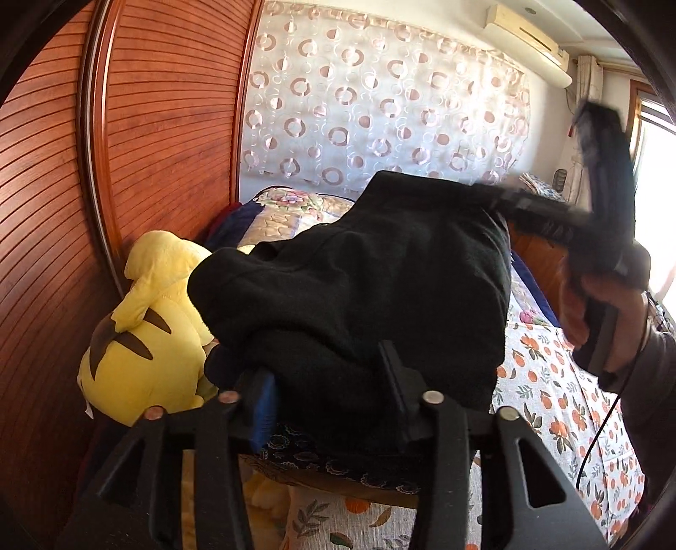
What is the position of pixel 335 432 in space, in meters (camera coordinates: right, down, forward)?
(0.001, 0.063, 0.101)

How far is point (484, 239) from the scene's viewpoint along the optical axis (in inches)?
6.77

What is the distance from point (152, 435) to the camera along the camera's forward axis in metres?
0.052

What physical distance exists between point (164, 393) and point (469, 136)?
6.938 feet

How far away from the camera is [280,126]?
1538mm

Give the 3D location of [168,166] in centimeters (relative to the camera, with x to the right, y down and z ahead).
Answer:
(-39.6, -28.6, 48.5)

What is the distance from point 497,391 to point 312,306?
0.265m

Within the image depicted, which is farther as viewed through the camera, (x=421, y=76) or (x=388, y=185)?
(x=421, y=76)

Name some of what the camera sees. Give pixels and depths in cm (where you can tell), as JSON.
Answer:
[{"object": "orange-print sheet", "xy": [549, 406]}, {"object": "wooden slatted wardrobe", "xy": [127, 148]}, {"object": "patterned curtain", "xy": [380, 106], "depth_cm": 143.9}, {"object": "yellow plush toy", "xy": [148, 339], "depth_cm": 28.4}, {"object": "black fleece garment", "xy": [380, 275], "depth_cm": 15.0}]

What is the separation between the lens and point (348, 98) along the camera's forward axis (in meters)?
1.411

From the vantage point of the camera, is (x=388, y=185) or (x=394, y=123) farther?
(x=394, y=123)

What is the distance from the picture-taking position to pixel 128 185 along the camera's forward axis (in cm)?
36.2

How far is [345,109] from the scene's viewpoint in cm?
146.1

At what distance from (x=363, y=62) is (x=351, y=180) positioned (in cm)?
88.3

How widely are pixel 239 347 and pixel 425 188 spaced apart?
0.212 metres

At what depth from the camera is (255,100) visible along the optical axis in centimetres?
139.9

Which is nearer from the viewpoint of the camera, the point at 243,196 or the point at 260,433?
the point at 260,433

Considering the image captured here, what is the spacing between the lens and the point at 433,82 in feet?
4.222
